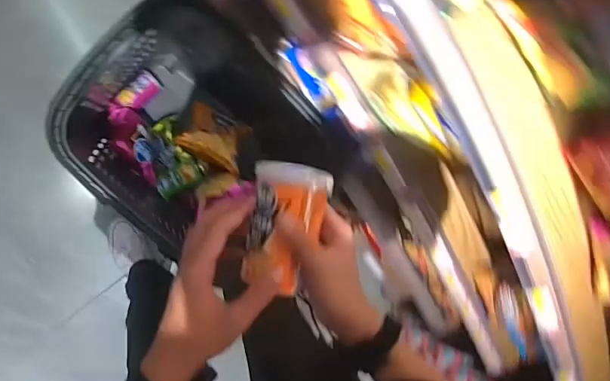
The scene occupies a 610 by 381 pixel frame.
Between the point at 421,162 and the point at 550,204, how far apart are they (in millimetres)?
276

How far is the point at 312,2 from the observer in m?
0.642

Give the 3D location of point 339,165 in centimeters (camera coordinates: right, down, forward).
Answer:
(7.7, -5.6, 102.8)

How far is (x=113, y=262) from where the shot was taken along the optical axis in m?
1.156

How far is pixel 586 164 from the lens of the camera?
0.520 m

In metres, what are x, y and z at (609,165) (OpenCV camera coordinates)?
(0.384, -0.030, 0.492)

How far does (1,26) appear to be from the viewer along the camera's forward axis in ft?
3.262

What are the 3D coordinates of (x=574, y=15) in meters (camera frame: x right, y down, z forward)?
(0.274, -0.174, 0.386)

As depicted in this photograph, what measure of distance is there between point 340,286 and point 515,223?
28.4cm

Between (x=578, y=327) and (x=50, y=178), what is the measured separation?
124.8 centimetres

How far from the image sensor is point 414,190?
808mm

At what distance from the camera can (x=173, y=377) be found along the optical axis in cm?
36.1

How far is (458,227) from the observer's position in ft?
2.753

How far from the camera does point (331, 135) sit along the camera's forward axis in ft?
3.163

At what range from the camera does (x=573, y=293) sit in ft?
2.024
